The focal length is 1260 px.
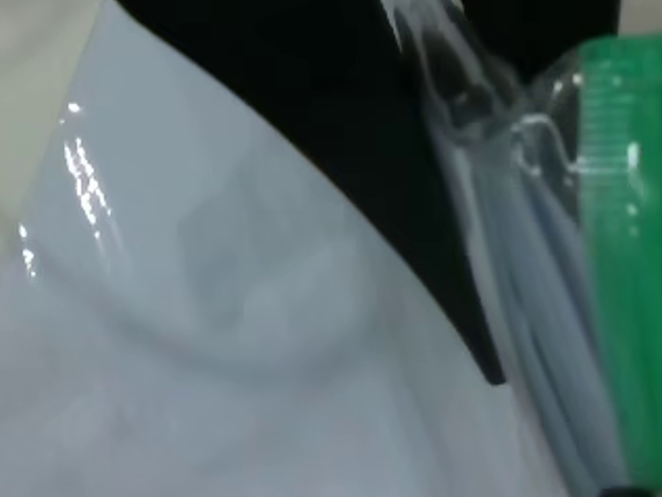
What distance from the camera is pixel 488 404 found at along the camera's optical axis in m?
0.260

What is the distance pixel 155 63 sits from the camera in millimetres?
309

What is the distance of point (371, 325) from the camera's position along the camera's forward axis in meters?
0.272

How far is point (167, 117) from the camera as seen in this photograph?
30.3 centimetres

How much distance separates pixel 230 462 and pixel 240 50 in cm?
14.8

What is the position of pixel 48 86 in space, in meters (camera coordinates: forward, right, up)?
(0.317, -0.072, 0.041)

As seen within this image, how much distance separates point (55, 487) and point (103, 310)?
0.136 feet

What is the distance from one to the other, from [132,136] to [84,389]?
6.3cm

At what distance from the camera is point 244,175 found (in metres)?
0.292

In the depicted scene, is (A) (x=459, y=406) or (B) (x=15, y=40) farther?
(B) (x=15, y=40)

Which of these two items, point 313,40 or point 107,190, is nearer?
point 313,40

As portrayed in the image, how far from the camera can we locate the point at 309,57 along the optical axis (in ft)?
0.469

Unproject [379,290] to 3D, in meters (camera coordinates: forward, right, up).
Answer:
(0.274, 0.010, -0.009)

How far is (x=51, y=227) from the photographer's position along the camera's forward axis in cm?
30.3

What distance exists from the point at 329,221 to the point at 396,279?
0.069 ft

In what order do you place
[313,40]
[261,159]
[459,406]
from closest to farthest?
1. [313,40]
2. [459,406]
3. [261,159]

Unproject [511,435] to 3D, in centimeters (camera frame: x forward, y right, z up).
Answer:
(25.6, 3.5, -3.7)

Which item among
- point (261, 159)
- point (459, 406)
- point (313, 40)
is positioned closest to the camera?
point (313, 40)

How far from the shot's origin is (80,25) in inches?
12.59

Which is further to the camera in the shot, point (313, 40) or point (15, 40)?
point (15, 40)

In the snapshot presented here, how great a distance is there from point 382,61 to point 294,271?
0.457 ft

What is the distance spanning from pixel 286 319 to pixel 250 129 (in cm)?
4.8

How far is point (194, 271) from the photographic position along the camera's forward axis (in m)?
0.288
